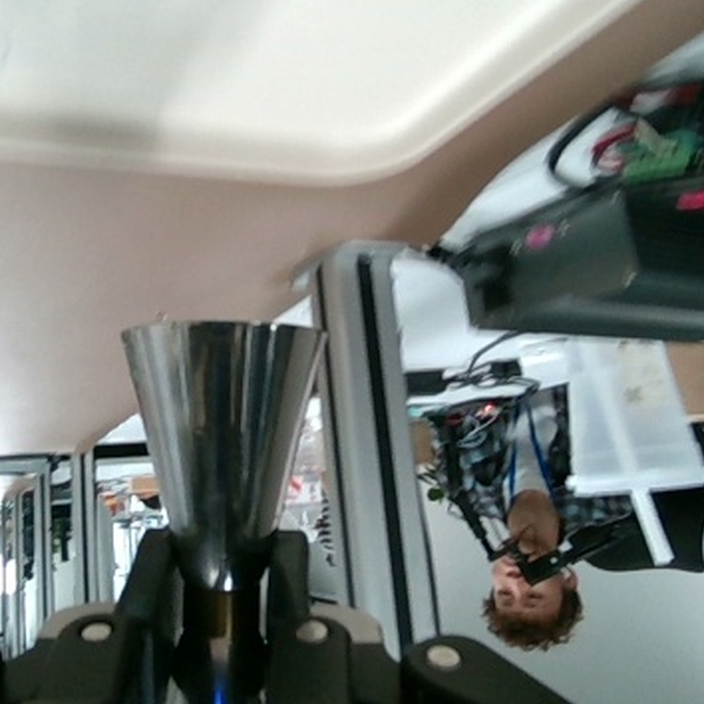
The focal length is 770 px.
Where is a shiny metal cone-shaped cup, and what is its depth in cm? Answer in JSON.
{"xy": [221, 388], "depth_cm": 14.5}
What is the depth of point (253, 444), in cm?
14.6
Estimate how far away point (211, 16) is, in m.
0.229
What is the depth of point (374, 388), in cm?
43.7
